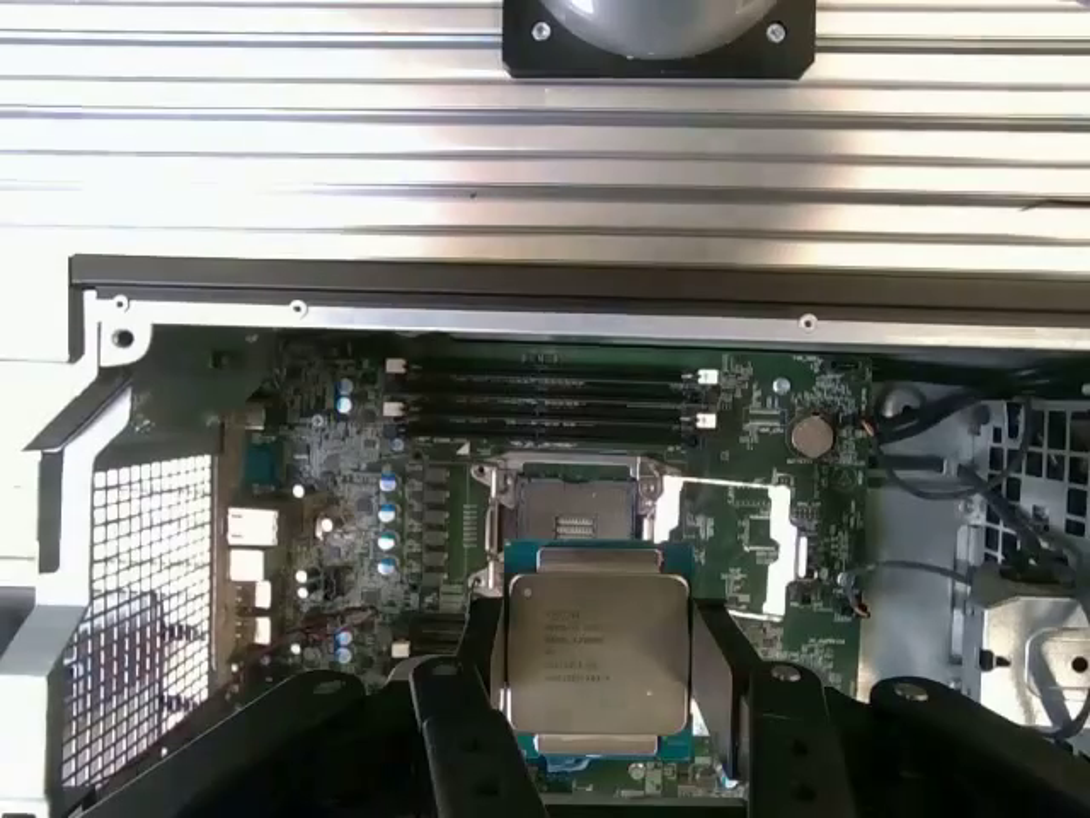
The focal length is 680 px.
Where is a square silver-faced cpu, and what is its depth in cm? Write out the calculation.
Location: (596, 639)
Endpoints: (598, 573), (598, 733)
Apparent span = 733 - 573 = 160 px
True span: about 3.8 cm
Depth = focal length * true span / apparent span = 680 * 3.8 / 160 = 16.1 cm
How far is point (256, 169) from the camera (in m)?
0.18
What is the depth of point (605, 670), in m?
0.16
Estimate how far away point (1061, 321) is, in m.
0.18
